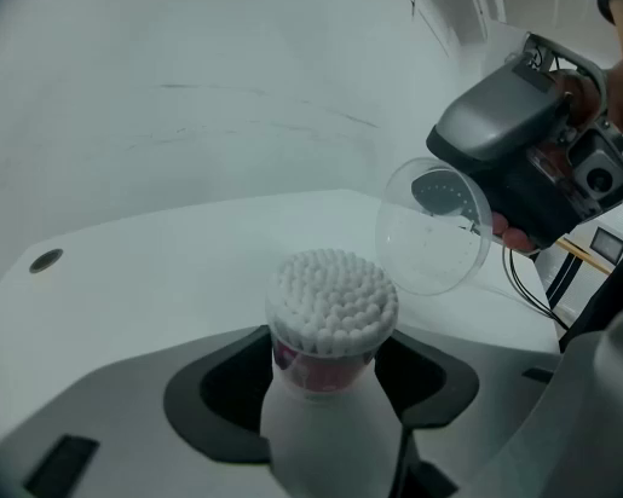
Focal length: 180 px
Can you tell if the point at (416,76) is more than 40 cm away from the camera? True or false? true
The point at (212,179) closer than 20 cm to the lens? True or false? false
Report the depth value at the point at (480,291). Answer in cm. 20.5 cm
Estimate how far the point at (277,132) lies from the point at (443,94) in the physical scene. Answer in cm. 166.1 cm
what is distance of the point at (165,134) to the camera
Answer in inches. 15.1 in
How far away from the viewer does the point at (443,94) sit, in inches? 41.8 in
